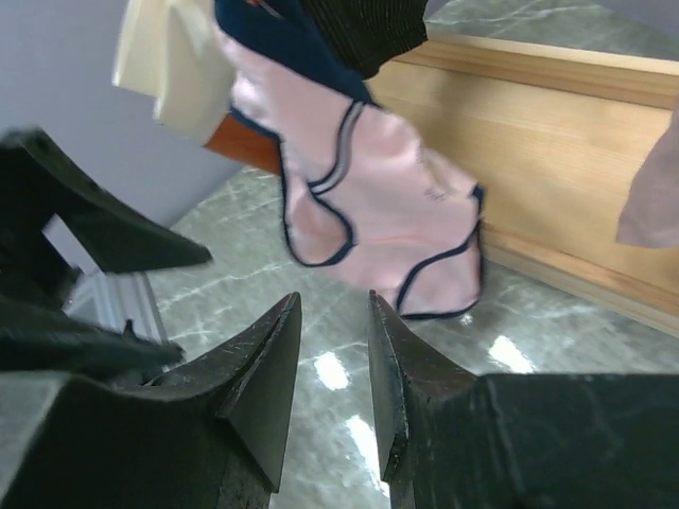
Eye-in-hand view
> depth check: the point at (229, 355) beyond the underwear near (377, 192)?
no
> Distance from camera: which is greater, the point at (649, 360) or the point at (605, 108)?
point at (605, 108)
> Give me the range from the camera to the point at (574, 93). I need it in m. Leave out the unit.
0.471
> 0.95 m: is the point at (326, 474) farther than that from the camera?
no
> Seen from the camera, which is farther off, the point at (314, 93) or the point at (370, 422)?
point at (370, 422)
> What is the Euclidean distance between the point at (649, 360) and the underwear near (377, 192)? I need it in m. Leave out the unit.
0.282
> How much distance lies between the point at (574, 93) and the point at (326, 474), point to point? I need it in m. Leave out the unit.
0.493
